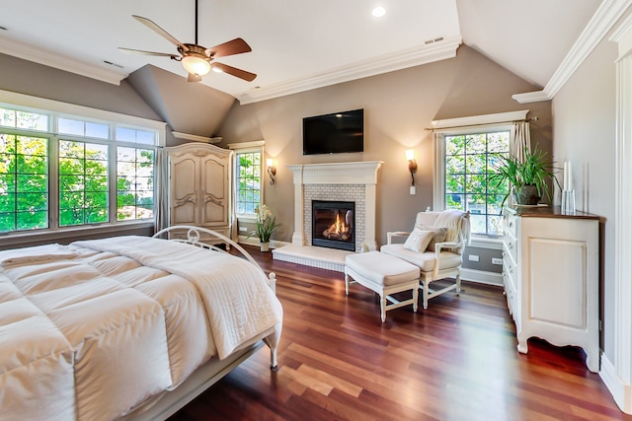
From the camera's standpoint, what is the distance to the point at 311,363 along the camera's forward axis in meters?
2.10

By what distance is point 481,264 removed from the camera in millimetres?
3830

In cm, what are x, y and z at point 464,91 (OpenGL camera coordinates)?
(206, 165, -382)

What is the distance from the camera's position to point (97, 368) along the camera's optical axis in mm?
1069

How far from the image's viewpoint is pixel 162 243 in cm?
239

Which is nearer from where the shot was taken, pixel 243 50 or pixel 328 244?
pixel 243 50

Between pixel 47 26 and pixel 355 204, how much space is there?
473 centimetres

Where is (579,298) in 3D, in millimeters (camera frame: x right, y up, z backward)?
(1965, -656, -2061)

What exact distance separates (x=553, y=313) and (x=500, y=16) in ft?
8.79

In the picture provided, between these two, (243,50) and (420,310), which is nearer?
(243,50)

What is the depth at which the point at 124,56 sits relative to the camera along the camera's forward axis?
4176mm

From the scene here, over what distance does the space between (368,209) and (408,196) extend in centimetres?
67

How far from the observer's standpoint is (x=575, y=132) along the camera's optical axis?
2.52m

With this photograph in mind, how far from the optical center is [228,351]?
4.98 feet

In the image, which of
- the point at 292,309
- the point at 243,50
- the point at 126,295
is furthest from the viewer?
the point at 292,309

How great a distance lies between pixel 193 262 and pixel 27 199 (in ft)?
13.2

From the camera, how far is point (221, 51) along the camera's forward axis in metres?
2.57

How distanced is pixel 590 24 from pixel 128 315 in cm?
346

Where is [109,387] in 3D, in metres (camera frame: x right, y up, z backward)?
(-0.82, -0.70, -1.09)

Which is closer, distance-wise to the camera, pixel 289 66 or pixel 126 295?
pixel 126 295

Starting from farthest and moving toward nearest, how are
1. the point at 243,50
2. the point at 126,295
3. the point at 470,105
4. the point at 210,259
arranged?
the point at 470,105, the point at 243,50, the point at 210,259, the point at 126,295

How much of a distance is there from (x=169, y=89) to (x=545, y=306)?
601 cm

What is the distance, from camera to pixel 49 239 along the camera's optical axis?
13.6 feet
